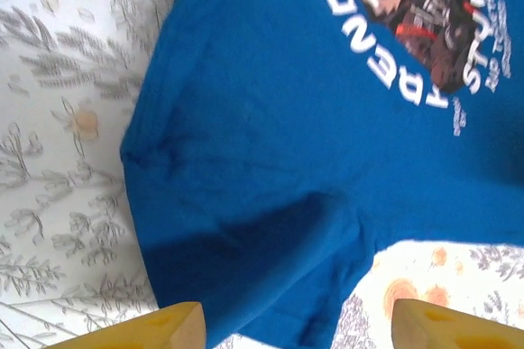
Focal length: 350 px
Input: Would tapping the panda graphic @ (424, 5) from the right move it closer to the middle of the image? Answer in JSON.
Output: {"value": "yes"}
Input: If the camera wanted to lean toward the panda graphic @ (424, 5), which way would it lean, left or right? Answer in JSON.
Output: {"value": "right"}
